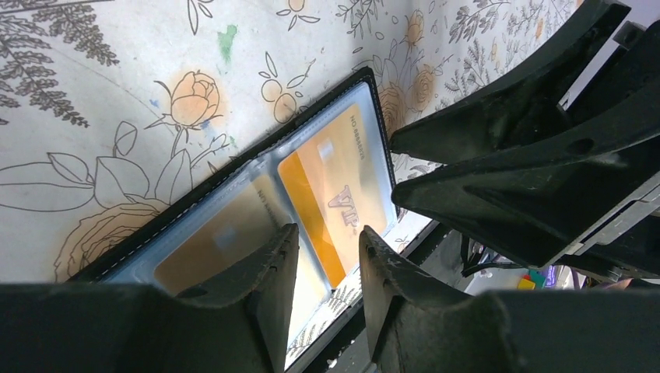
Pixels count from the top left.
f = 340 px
The camera sees the surface at (607,64) at a depth of 152 millimeters.
The direct distance between the surface at (189,74) and the surface at (258,214) works out to 57 millimeters.
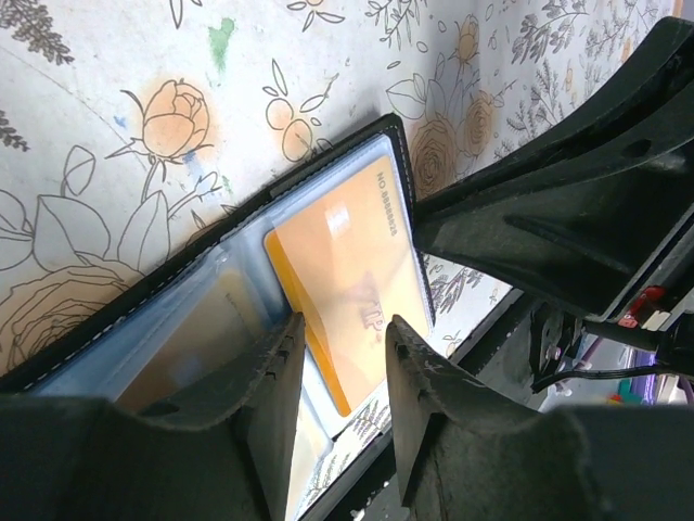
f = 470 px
The camera sees the surface at (307,265) at a depth of 145 millimeters.
The direct distance between the surface at (307,265) and the surface at (446,87) works out to 103 millimeters.
